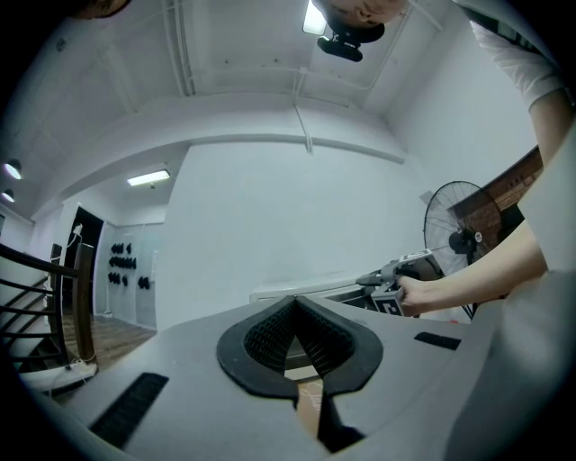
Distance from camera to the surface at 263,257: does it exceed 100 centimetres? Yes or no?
no

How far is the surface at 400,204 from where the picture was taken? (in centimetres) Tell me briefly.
The camera is separated from the surface at 400,204 by 103.4 centimetres.

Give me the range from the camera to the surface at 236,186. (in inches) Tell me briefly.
The z-distance from the camera to the surface at 236,186 is 32.4 inches.

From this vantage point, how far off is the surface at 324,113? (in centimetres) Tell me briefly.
In camera coordinates, the surface at 324,113 has a depth of 128.6 centimetres.

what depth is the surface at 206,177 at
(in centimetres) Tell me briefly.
The depth of the surface at 206,177 is 81.1 centimetres.

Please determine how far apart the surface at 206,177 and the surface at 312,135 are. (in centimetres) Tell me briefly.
Going straight from the surface at 206,177 to the surface at 312,135 covers 94.1 centimetres.

